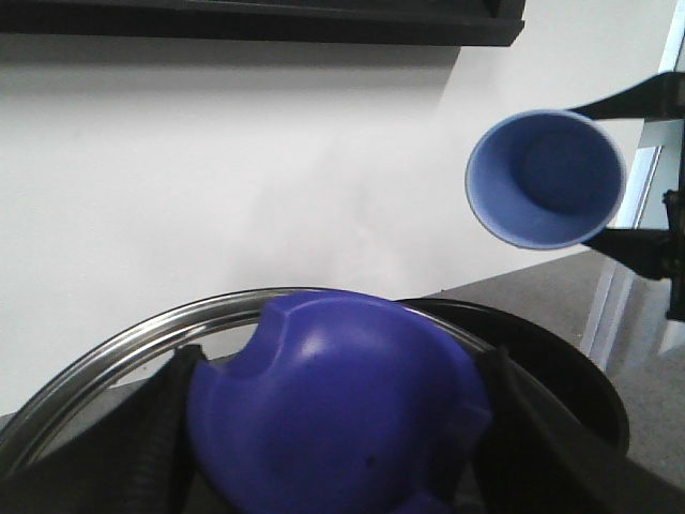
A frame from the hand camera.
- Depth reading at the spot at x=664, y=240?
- 11.8 inches.
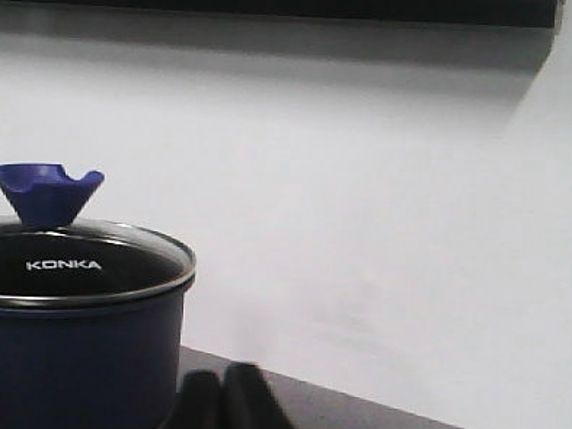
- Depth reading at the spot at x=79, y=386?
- 13.1 inches.
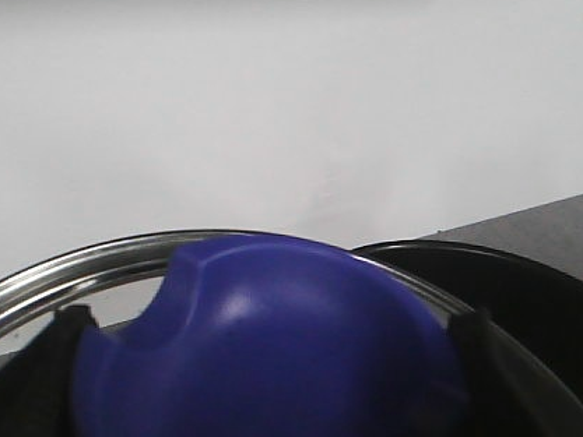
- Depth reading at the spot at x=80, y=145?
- 17.9 inches.
